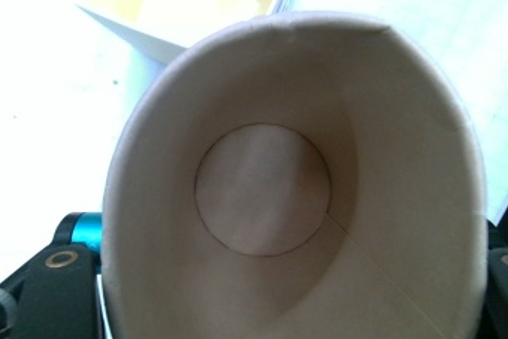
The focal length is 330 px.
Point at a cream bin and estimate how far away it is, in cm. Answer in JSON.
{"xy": [174, 23], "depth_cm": 33.1}
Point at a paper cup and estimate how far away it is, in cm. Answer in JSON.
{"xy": [293, 194], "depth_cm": 12.3}
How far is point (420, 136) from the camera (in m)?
0.07
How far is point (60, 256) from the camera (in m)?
0.07
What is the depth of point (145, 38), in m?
0.21
